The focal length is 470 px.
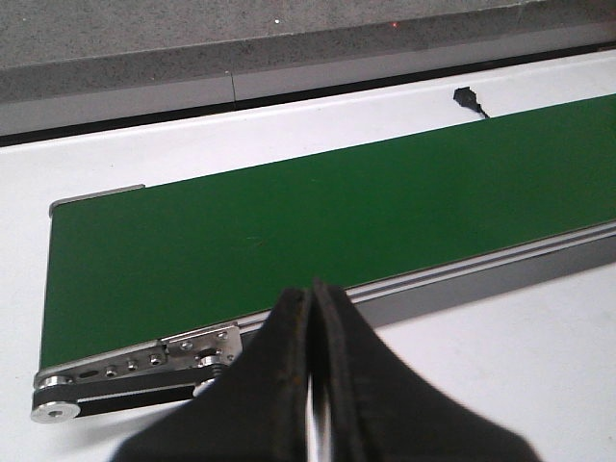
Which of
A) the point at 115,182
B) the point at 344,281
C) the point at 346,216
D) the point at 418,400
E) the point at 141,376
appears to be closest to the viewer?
the point at 418,400

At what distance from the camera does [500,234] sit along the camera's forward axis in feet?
1.23

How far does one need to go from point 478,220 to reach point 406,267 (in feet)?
0.26

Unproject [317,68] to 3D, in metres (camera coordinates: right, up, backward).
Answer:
(0.010, 0.177, -0.595)

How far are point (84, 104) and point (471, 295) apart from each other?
0.47 metres

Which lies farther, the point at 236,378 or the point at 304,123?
the point at 304,123

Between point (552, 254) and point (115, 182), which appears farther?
point (115, 182)

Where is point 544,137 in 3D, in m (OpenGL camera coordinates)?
(0.225, 0.069, -0.455)

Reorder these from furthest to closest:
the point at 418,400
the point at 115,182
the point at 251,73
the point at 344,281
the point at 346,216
the point at 251,73 → the point at 115,182 → the point at 346,216 → the point at 344,281 → the point at 418,400

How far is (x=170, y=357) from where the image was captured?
1.065 feet

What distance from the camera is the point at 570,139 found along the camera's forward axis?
17.84 inches

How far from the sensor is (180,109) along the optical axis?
58.8 cm

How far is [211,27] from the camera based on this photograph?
1.790 ft

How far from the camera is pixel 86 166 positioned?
52.9cm

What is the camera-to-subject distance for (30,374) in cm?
37.2

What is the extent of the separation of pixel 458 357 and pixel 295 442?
34.9 centimetres

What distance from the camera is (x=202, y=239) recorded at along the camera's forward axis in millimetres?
376

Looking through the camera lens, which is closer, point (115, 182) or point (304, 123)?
point (115, 182)

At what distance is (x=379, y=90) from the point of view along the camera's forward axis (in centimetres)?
62.9

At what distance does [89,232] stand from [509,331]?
0.35 m

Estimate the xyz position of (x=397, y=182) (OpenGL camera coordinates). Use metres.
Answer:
(0.078, 0.024, -0.417)

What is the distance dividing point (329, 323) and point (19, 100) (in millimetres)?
557

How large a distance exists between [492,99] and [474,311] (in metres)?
0.33
